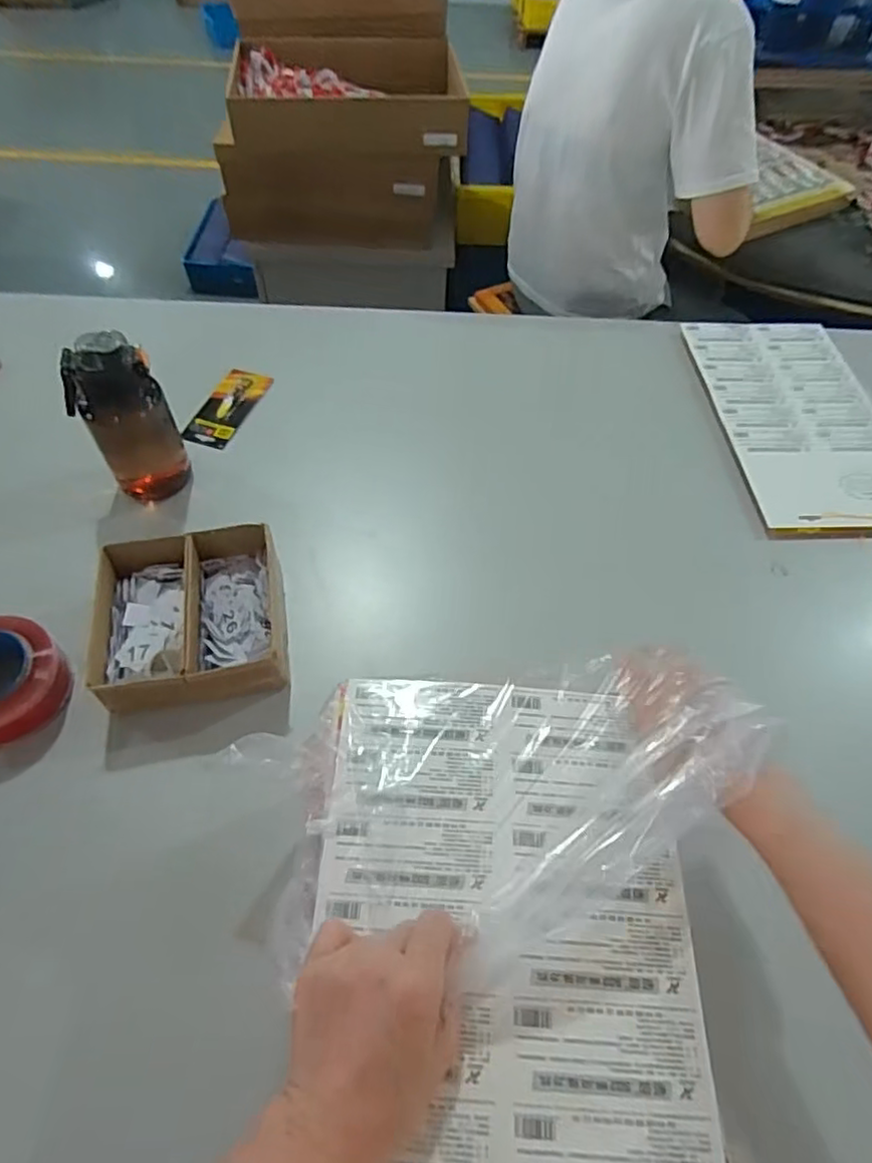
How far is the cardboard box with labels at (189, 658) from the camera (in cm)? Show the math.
Opposite edges: (90, 623), (287, 623)
Actual span ≈ 21.0 cm
Span in pixels = 287 - 90 = 197 px
Focal length ≈ 640 px
Distance from the camera = focal length * actual span / span in pixels = 640 * 21.0 / 197 = 68.2 cm
